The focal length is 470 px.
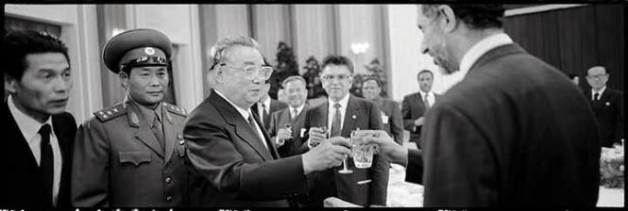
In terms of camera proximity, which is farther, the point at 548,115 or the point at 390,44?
the point at 390,44

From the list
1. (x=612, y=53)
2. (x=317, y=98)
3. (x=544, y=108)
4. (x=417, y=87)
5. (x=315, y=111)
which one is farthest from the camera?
(x=317, y=98)

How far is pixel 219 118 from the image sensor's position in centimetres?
171

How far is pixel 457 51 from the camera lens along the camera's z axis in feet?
3.92

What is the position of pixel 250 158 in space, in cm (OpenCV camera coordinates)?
(-23, 19, 170)

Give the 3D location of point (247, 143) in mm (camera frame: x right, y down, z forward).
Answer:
(-242, 140, 1728)

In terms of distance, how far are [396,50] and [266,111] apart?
9.97ft

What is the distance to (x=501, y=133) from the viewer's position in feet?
3.28

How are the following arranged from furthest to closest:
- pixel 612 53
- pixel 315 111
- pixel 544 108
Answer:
pixel 315 111
pixel 612 53
pixel 544 108

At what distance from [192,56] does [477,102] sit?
5590 mm

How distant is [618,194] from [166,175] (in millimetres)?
2081

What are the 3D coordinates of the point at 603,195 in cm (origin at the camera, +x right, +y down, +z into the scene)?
(152, 47, 247)

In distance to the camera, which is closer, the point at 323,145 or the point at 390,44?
the point at 323,145

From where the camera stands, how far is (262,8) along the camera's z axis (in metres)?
10.1

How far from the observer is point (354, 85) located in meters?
9.02

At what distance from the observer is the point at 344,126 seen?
3053mm

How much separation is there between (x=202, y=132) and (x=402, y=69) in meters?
5.65

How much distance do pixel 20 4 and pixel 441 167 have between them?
176 centimetres

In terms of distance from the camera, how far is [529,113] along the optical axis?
1.02 m

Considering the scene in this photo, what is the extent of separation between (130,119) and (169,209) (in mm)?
377

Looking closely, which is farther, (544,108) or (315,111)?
(315,111)

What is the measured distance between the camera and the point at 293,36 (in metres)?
10.7

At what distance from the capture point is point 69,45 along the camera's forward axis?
2752mm
